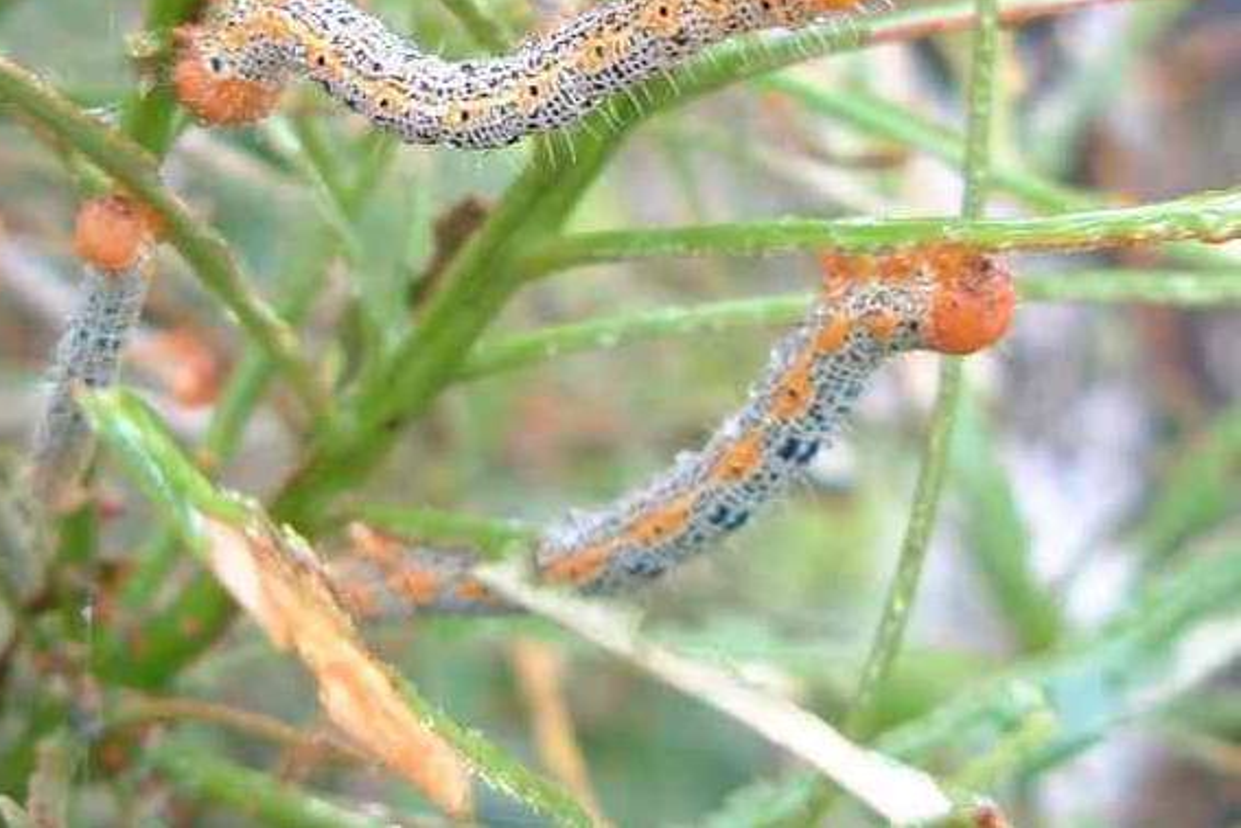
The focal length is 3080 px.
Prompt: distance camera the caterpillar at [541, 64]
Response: 3.7 inches

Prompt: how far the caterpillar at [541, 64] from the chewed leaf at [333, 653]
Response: 0.8 inches

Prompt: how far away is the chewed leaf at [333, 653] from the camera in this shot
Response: 3.2 inches

